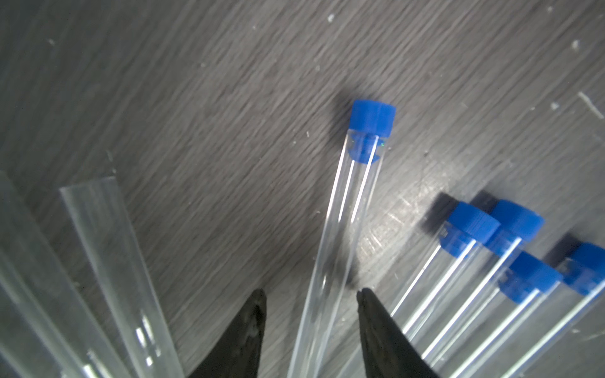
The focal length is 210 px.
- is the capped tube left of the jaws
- nope
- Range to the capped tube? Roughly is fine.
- 4in
